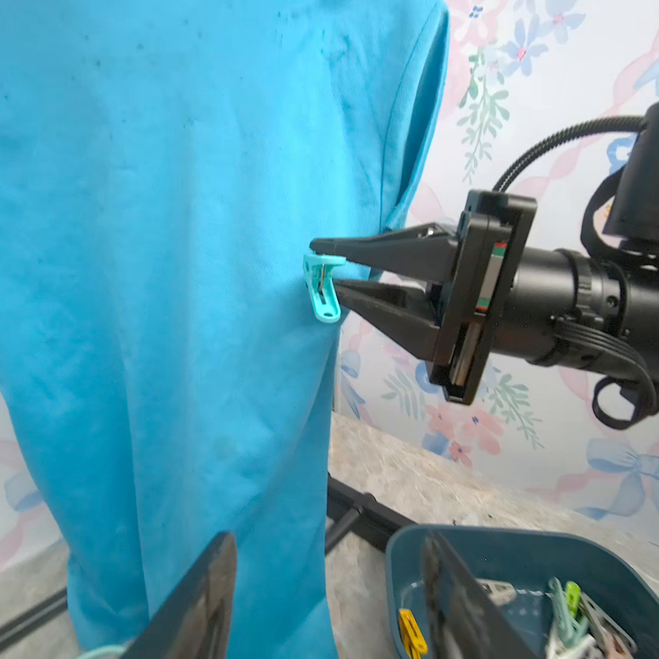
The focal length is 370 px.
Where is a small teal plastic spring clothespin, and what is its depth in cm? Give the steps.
Position in the image: (322, 285)
Opposite edges: (319, 319), (325, 255)
Apparent span = sqrt((325 - 319)**2 + (319 - 255)**2) = 64 px
Actual span ~ 3.2 cm
Distance = focal length * actual span / apparent span = 370 * 3.2 / 64 = 18.5 cm
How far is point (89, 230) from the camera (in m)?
0.309
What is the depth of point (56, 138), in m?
0.289
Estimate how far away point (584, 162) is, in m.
0.495
